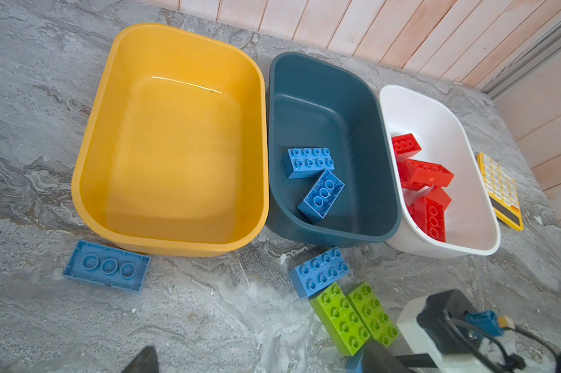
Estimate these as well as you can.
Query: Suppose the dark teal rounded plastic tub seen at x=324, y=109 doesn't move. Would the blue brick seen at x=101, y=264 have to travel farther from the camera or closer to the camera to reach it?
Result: farther
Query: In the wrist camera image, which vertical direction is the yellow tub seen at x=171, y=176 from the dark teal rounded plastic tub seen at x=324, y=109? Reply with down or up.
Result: down
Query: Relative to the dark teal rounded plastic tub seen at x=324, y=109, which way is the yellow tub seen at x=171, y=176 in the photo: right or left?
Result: left
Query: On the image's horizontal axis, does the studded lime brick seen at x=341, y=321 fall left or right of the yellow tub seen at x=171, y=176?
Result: right
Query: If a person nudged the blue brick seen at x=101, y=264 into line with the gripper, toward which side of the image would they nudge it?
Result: right
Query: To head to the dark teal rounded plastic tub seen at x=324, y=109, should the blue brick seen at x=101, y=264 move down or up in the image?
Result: up
